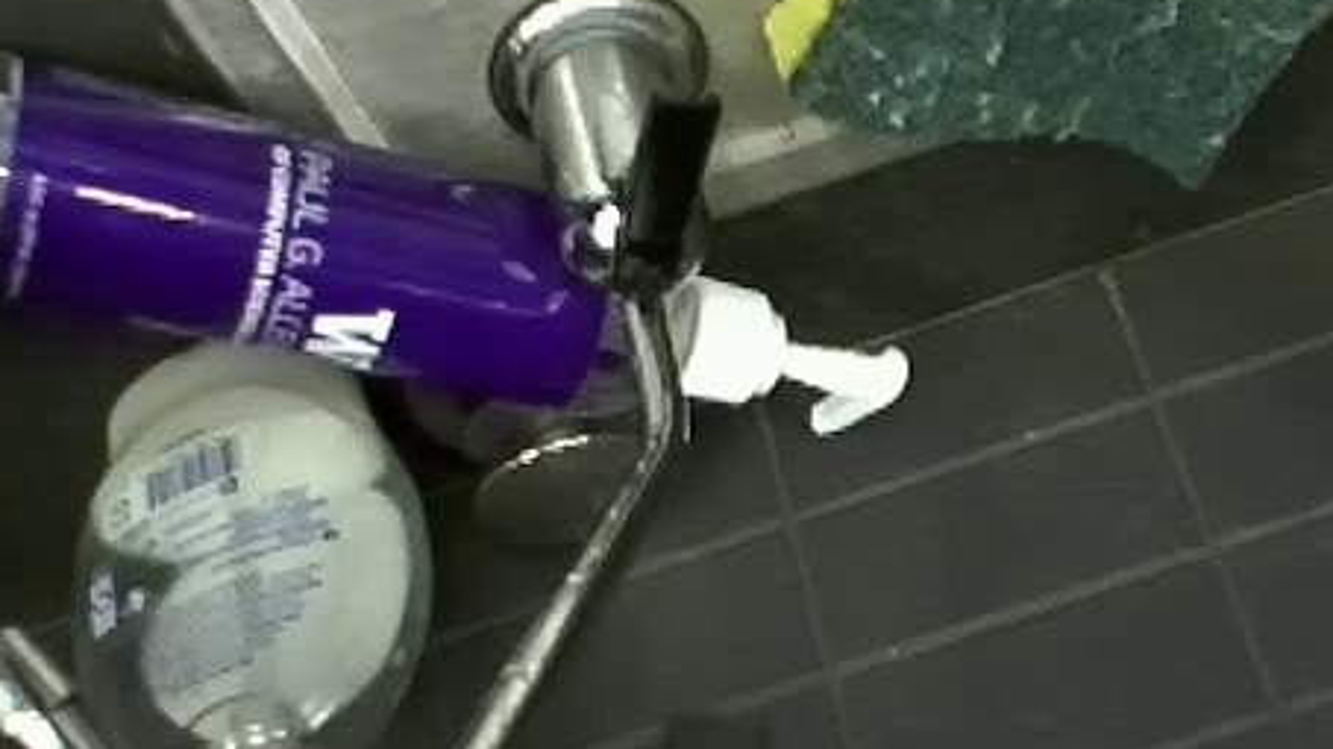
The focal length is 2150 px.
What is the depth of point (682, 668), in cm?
56.5
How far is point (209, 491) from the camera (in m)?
0.495
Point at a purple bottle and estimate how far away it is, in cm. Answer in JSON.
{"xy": [133, 204], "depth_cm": 42.0}
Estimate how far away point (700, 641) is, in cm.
57.0
